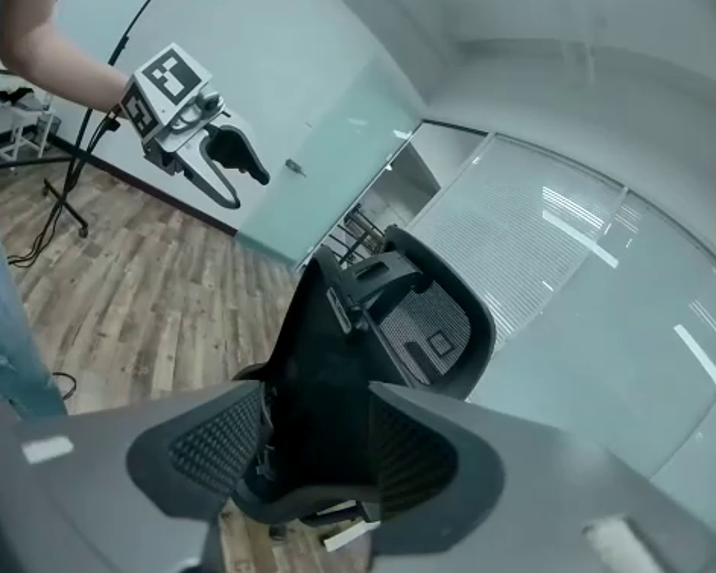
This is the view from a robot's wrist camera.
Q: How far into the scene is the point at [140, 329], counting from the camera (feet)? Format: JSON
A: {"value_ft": 2.7}
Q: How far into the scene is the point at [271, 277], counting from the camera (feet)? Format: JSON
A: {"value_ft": 7.3}
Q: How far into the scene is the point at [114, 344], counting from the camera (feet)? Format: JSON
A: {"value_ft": 2.2}
